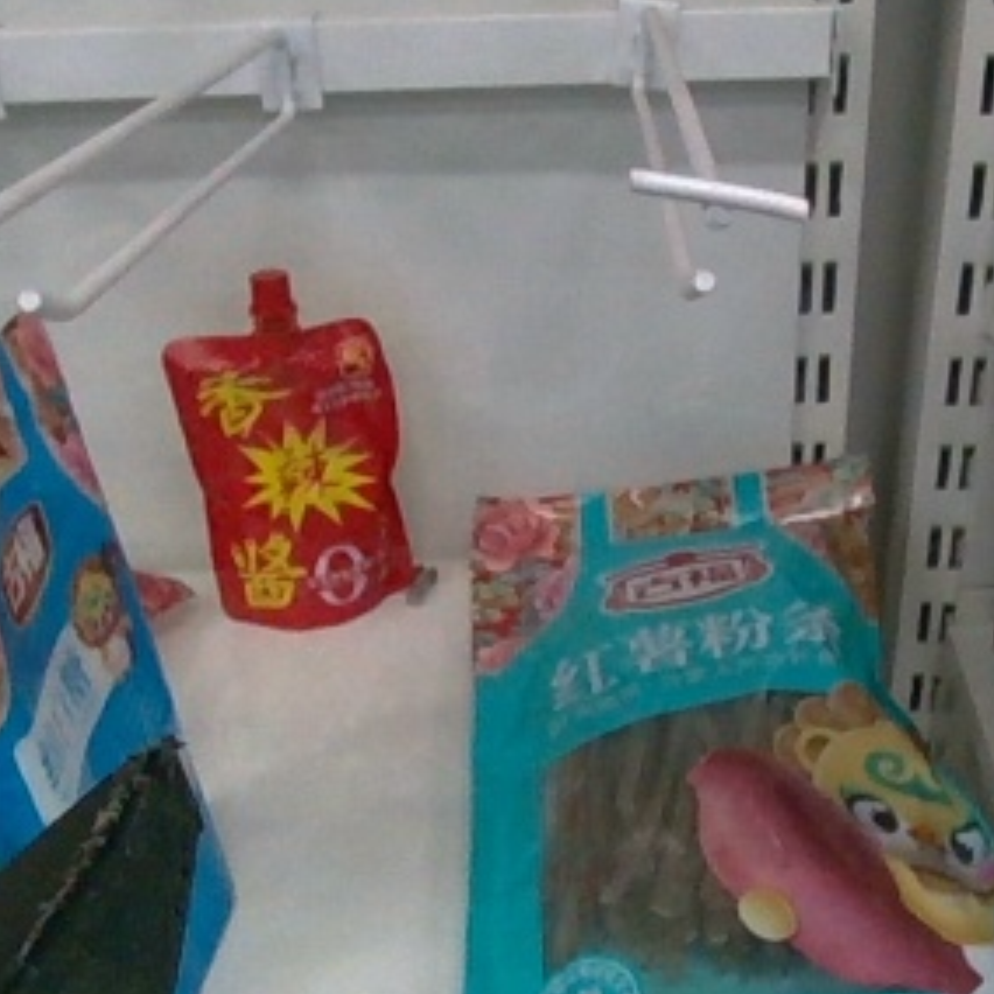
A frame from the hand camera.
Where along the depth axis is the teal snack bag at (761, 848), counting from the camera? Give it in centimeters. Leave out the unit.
47.8
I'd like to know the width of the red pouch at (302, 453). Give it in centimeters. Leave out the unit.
9.4
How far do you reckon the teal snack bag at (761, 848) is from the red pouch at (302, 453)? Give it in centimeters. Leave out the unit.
29.0
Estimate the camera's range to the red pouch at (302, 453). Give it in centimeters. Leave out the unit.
64.3
